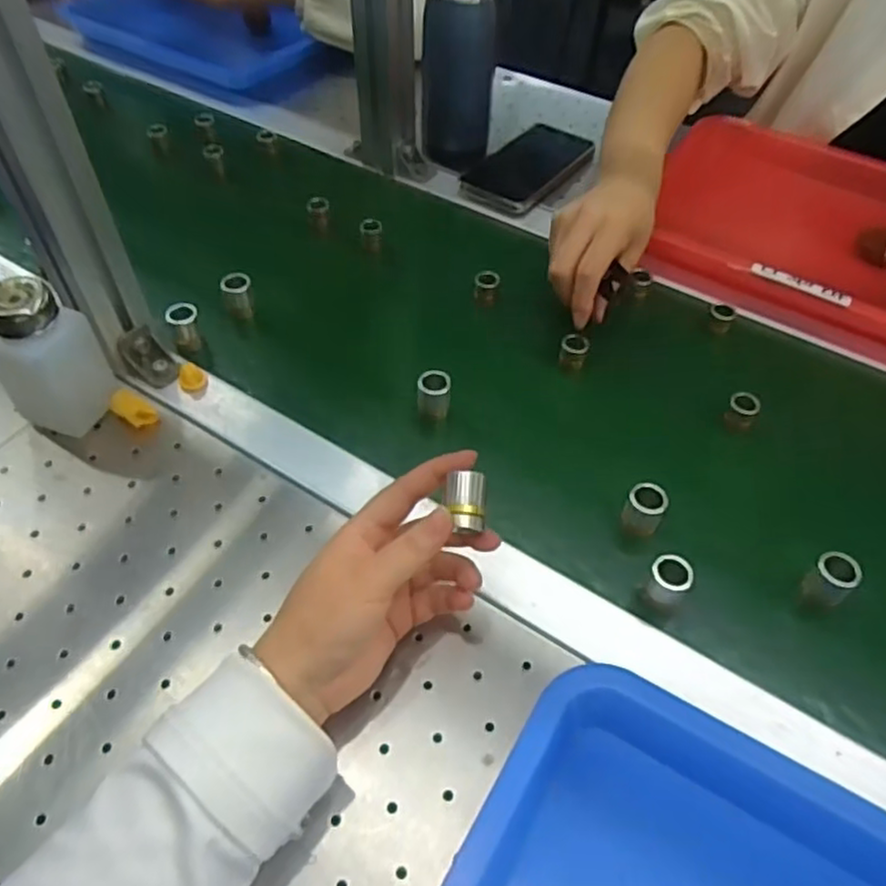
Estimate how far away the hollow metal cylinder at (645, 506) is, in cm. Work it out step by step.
Opposite edges: (656, 484), (631, 533)
True size ≈ 3.5 cm
Size in the image = √((656 - 631)² + (533 - 484)²) = 55 px
Focal length ≈ 690 px
Depth = focal length · true size / size in the image = 690 · 3.5 / 55 = 43.9 cm
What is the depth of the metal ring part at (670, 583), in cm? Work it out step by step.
Opposite edges: (670, 553), (670, 606)
True size ≈ 3.1 cm
Size in the image = 606 - 553 = 53 px
Depth = focal length · true size / size in the image = 690 · 3.1 / 53 = 40.4 cm
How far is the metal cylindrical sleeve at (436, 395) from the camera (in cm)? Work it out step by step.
Opposite edges: (434, 369), (434, 420)
True size ≈ 3.6 cm
Size in the image = 420 - 369 = 51 px
Depth = focal length · true size / size in the image = 690 · 3.6 / 51 = 48.7 cm
